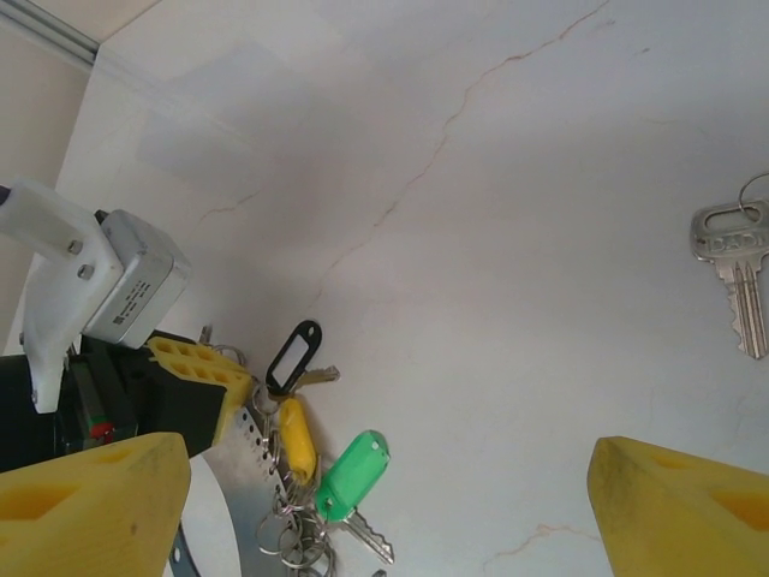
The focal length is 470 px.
Query: What tool-frame translation puts the tip on the green key tag?
Result: 0.02m to the left, 0.11m down and 0.09m forward.
